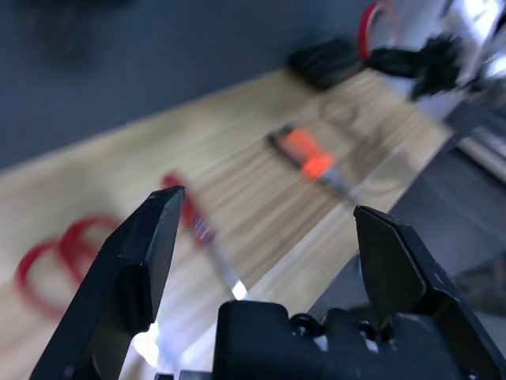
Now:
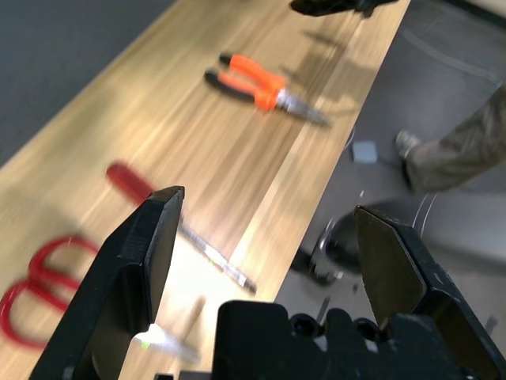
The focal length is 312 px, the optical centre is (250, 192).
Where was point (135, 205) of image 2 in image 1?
hidden
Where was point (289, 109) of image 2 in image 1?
[329, 186]
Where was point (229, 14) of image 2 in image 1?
[298, 101]
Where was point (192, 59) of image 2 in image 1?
[260, 121]
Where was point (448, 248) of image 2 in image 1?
hidden
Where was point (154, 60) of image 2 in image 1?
[229, 112]
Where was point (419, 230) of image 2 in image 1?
hidden
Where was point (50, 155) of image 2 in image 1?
[121, 150]
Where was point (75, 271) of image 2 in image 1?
hidden
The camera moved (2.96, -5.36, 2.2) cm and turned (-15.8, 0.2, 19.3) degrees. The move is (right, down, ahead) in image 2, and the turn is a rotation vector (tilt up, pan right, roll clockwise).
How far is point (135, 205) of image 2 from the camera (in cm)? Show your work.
Match in image 1: hidden, so can't triangulate
Estimated depth ≈ 30.2 cm
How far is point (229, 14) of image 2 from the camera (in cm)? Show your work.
Match in image 1: (298, 101)
Lens distortion: small
Corrected for the turn = (298, 101) rotated by (15.8, -0.2, -19.3) degrees = (250, -15)
Shift in y = -15 - 14 = -29 px
Pixels from centre = -15 - 192 = -207 px
Depth = (focal length * move down - pixels from centre * move ahead) / shift = (312 * (-5.36) - (-207) * 2.2) / (-29) = (-1672.32 - (-455.4)) / (-29) = -1216.92 / (-29) = 42.0 cm
